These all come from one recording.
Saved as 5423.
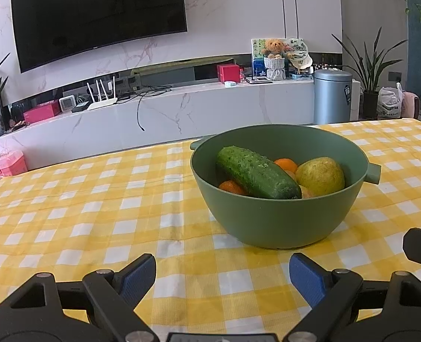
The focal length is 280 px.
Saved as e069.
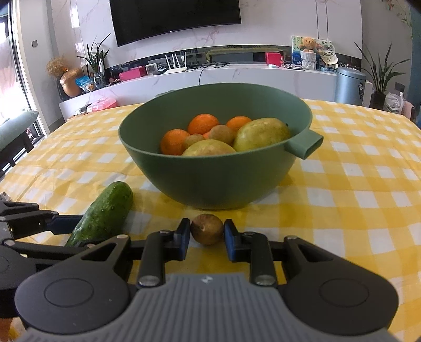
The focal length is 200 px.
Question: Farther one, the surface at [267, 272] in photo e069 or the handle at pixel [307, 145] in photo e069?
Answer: the handle at pixel [307, 145] in photo e069

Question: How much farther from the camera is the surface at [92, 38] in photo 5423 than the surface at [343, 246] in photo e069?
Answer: 1417 mm

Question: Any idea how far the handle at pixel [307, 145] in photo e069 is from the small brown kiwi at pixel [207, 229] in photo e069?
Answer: 88 mm

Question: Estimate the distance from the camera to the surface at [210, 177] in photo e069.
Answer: 132 mm

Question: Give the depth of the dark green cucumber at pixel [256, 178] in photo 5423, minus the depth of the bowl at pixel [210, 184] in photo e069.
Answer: 107 mm

